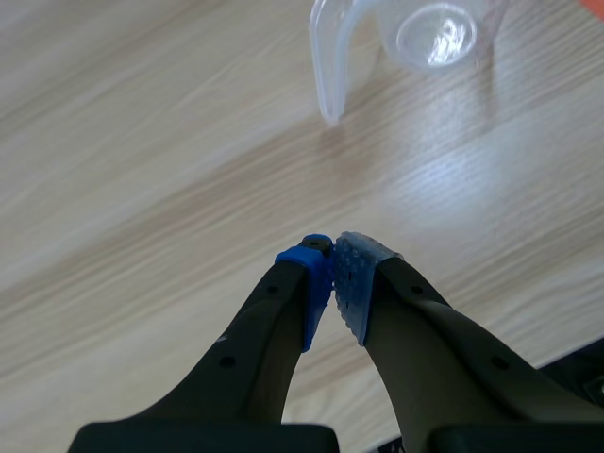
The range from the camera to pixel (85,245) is 27.9 centimeters.
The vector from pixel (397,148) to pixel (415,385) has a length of 18.1 centimeters.
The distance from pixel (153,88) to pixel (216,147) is 9.7 centimeters.
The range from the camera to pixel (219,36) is 31.6 centimeters.
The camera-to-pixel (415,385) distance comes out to 8.4 centimeters.
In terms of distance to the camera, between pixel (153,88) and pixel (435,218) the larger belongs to pixel (153,88).
